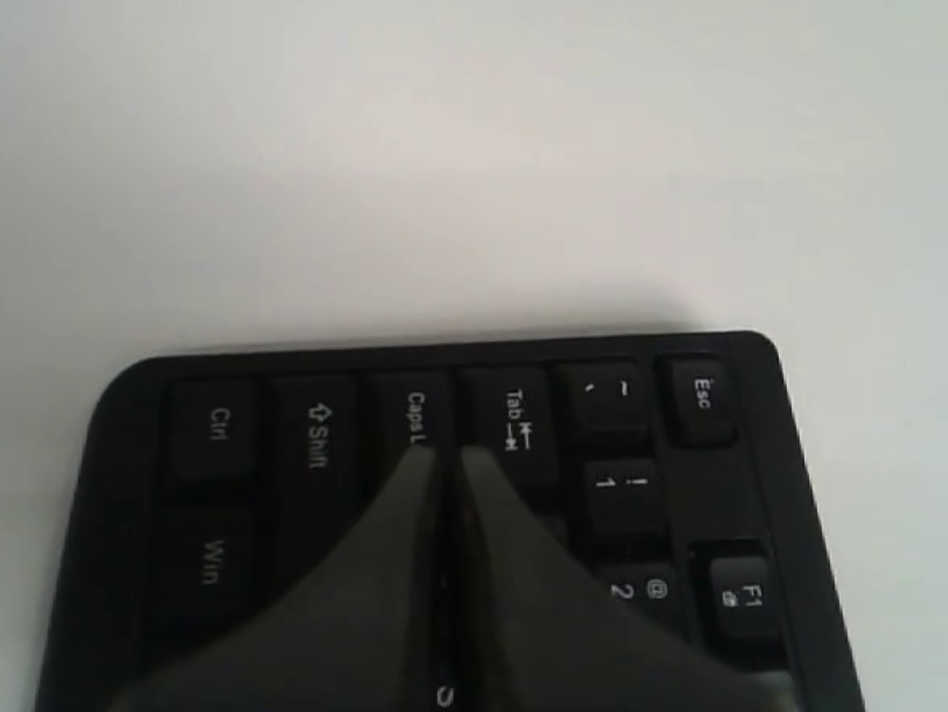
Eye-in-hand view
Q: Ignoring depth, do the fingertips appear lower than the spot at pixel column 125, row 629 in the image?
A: No.
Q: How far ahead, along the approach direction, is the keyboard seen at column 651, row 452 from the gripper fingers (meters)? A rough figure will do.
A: The forward offset of the keyboard seen at column 651, row 452 from the gripper's fingertips along the gripper's axis is 0.03 m.
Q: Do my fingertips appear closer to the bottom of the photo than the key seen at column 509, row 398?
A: Yes.
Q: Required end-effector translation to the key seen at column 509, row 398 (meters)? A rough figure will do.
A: In gripper coordinates, the offset from the fingertips to the key seen at column 509, row 398 is 0.01 m to the right, 0.01 m up and 0.04 m forward.
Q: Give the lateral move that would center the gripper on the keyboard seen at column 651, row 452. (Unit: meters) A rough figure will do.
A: The left/right displacement of the keyboard seen at column 651, row 452 relative to the tool tip is 0.04 m to the right.
